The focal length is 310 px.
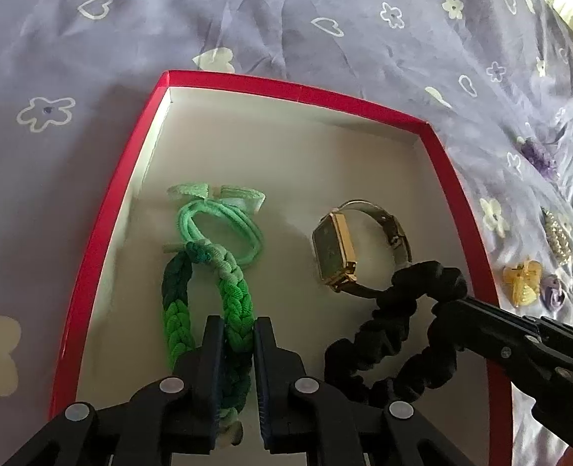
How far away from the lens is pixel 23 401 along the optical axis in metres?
0.079

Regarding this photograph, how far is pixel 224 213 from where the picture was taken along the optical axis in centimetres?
14.9

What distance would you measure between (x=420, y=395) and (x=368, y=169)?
14.7 cm

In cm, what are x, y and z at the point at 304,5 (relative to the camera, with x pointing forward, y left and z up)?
(28.6, -3.2, 25.8)

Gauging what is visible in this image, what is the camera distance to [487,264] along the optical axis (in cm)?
16.0

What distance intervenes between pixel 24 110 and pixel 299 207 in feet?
0.643

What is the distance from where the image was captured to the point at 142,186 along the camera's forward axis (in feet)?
0.514

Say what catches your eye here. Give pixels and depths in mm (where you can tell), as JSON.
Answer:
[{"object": "green braided band", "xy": [232, 298]}, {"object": "watch", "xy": [339, 243], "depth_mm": 146}, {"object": "bed", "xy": [0, 67], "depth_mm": 146}]

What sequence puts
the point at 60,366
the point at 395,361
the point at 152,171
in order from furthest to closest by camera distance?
the point at 152,171 → the point at 395,361 → the point at 60,366

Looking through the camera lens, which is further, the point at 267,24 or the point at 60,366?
the point at 267,24

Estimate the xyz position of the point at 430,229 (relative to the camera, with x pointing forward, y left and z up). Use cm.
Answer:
(19.9, -10.0, 0.3)

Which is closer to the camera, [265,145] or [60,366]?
[60,366]

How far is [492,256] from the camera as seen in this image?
0.705ft

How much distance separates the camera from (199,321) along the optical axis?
130mm

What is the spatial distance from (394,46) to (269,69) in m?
0.195

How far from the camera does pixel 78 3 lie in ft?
0.624

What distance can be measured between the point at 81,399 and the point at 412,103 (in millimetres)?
337

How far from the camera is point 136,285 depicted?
0.423ft
